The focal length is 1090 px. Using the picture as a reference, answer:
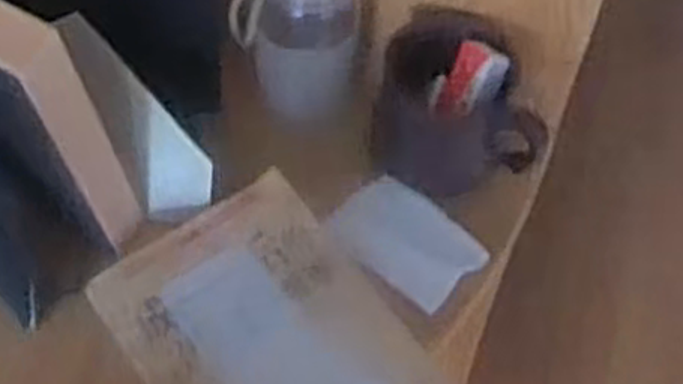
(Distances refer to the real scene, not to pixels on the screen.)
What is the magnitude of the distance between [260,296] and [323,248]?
0.173ft

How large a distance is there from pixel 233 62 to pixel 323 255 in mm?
146

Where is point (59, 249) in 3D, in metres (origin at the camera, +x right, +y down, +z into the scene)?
(-0.173, 0.035, 0.656)

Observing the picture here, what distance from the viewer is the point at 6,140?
615 millimetres

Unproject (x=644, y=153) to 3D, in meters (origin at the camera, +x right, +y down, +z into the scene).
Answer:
(0.656, -0.081, 2.418)

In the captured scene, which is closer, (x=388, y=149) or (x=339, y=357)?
(x=339, y=357)

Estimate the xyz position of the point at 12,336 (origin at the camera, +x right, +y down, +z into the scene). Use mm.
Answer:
(-201, 88, 652)

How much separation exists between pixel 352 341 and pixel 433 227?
0.331 feet

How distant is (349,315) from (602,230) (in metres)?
1.880

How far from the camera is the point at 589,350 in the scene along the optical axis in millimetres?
2157

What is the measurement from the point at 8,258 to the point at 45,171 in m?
0.061

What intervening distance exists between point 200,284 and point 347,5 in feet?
0.632

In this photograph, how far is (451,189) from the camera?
71.3 cm

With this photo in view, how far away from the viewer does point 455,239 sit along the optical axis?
70.4 centimetres

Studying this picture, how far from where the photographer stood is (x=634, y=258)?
2383 millimetres

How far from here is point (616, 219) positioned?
2.423 m

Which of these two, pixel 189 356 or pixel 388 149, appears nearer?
pixel 189 356

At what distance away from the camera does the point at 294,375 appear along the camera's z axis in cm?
64.4

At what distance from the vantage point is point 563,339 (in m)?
2.142

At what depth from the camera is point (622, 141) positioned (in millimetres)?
2410
